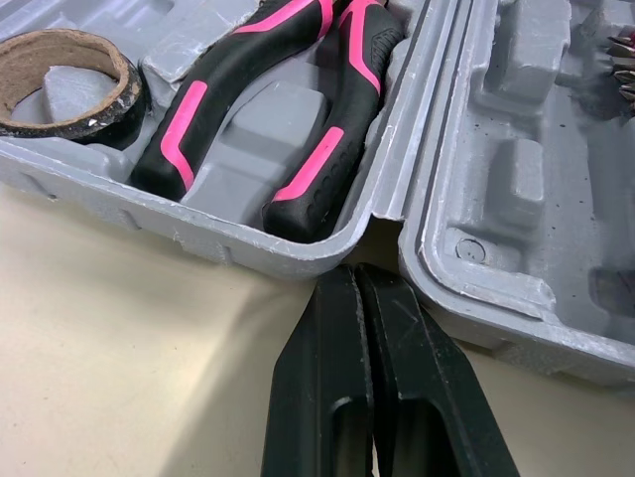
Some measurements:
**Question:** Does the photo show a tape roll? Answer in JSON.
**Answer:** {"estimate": true}

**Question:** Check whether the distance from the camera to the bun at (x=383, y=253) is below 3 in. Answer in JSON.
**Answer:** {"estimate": null}

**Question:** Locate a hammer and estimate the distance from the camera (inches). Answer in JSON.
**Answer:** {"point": null, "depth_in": null}

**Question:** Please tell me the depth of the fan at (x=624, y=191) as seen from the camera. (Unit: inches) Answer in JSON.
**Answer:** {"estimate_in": null}

